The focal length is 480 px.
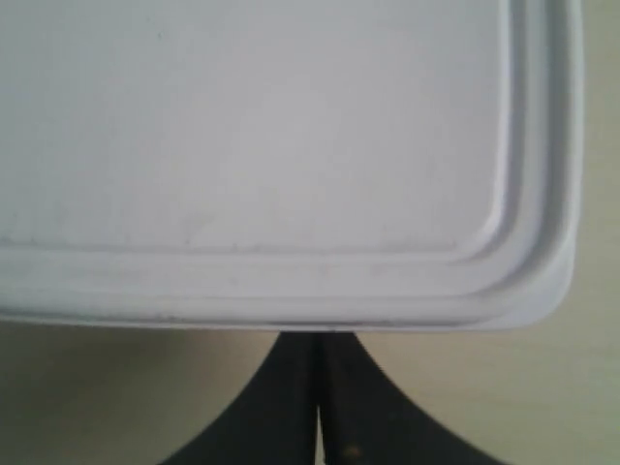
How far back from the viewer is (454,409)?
0.145 metres

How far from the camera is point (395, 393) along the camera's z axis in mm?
79

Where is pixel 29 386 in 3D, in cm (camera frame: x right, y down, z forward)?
(-9.5, 5.8, 16.3)

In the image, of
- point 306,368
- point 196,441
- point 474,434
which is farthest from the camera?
point 474,434

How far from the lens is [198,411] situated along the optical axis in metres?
0.155

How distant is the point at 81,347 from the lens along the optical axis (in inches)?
6.43

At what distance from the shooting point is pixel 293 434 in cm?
6.7

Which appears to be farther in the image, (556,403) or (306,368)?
(556,403)

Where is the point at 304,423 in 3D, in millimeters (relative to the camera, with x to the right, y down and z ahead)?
(-1, 31, 72)

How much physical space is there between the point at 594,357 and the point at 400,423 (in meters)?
0.106

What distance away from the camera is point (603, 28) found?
0.162m

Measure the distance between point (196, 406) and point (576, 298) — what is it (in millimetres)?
125

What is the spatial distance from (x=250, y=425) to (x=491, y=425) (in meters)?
0.102

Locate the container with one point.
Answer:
(262, 127)

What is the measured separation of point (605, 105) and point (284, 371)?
13.9cm

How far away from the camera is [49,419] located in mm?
160

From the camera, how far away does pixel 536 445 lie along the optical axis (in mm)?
142

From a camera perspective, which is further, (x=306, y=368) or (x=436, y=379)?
(x=436, y=379)
